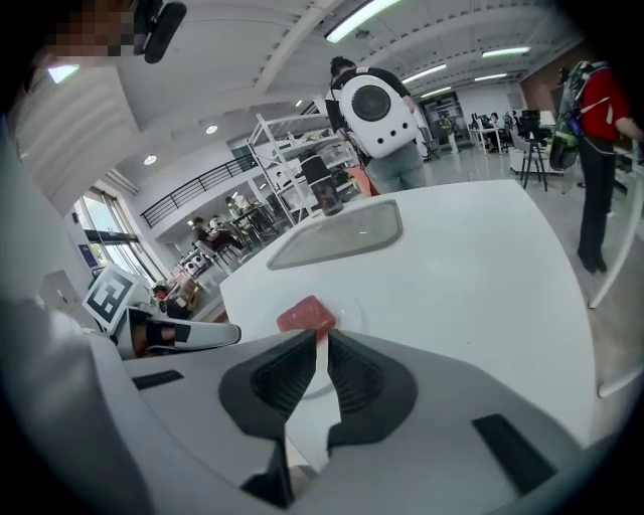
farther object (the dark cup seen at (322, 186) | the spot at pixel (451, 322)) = the dark cup seen at (322, 186)
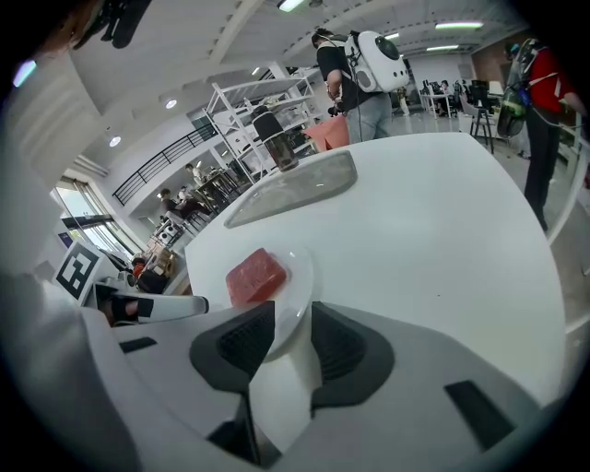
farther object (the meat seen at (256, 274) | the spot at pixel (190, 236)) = the spot at pixel (190, 236)
